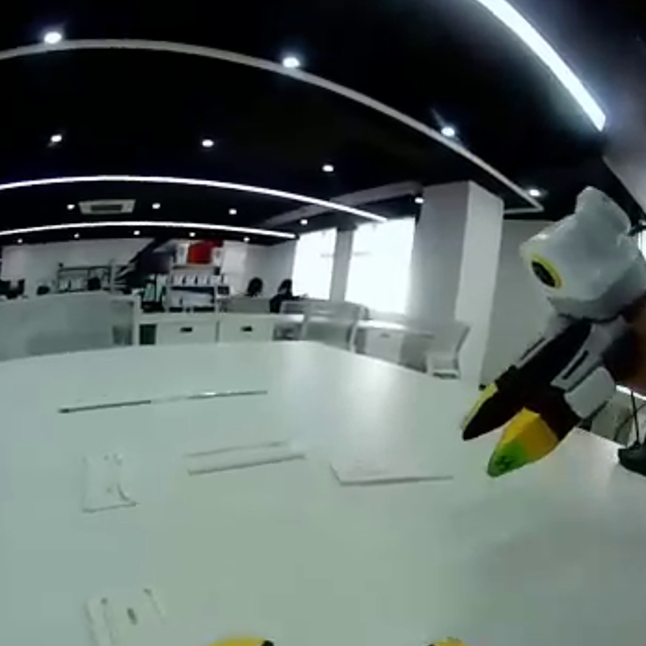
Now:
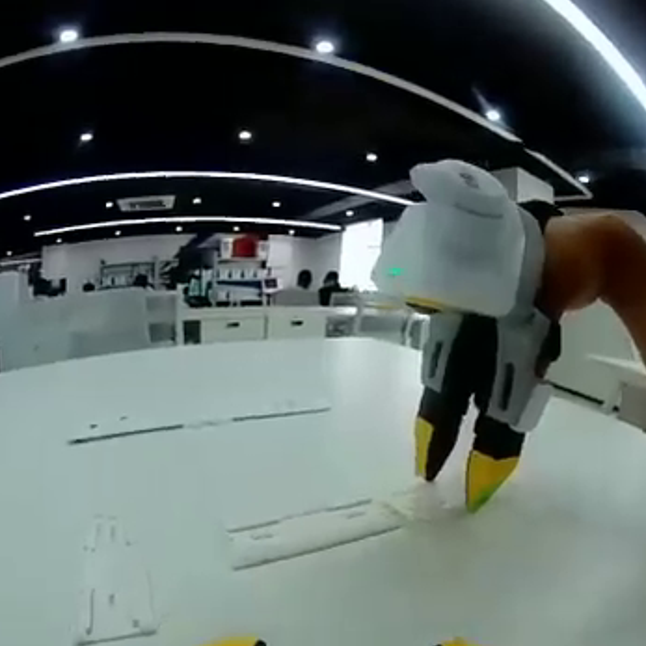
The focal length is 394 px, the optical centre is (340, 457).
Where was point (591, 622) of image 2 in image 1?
[435, 514]
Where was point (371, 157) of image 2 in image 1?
[328, 168]
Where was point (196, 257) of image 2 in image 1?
[152, 262]
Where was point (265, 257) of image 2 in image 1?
[219, 264]
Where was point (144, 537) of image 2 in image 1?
[127, 462]
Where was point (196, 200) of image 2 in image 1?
[155, 205]
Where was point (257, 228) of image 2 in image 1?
[213, 234]
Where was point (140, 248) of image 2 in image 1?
[98, 251]
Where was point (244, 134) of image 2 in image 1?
[207, 142]
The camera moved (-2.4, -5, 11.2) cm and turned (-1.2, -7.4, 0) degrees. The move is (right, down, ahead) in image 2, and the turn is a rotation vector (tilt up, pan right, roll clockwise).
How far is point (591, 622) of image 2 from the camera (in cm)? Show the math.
In image 1: (435, 514)
Lens distortion: too large to triangulate
Estimated depth ~ 16.3 cm
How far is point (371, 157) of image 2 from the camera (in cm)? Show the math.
In image 1: (328, 168)
Lens distortion: too large to triangulate
Estimated depth ~ 378.5 cm
